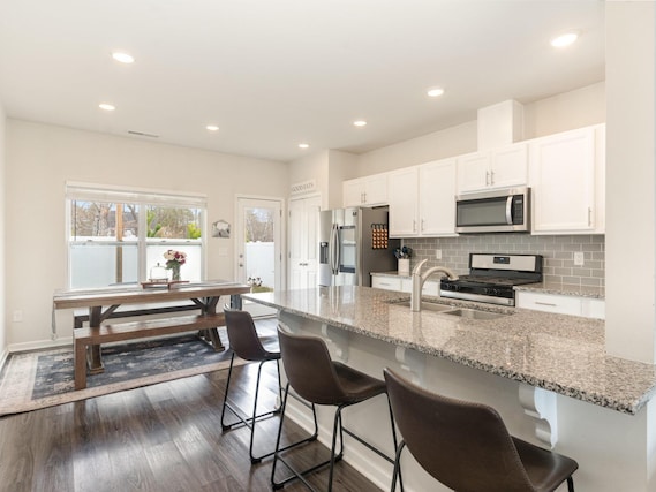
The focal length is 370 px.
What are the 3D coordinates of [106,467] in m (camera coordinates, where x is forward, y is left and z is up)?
(2.07, 1.24, -1.24)

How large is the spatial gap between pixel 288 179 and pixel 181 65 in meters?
3.44

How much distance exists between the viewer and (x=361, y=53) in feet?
8.97

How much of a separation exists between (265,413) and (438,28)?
9.66 feet

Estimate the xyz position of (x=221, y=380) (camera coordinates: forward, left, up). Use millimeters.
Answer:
(3372, 968, -1232)

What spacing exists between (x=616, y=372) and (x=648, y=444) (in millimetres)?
210

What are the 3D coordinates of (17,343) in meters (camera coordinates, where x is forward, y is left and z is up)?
(4.21, 3.53, -1.11)

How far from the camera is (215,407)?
9.31ft

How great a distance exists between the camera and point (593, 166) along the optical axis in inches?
113

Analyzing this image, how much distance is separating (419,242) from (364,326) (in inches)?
132

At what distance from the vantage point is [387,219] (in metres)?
4.78

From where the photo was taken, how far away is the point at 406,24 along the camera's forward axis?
239cm

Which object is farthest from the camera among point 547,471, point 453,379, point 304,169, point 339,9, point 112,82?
point 304,169

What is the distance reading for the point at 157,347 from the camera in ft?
14.5

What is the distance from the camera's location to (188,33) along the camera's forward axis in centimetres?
251

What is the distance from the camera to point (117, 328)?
3.62m

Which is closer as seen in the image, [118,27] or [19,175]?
[118,27]

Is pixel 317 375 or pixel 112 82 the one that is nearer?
pixel 317 375

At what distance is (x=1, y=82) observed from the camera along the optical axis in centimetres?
326

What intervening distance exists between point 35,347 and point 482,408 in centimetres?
515

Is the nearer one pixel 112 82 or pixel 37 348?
pixel 112 82

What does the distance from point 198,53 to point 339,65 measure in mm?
1065

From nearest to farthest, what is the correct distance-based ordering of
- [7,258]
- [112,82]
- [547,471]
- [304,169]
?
[547,471]
[112,82]
[7,258]
[304,169]
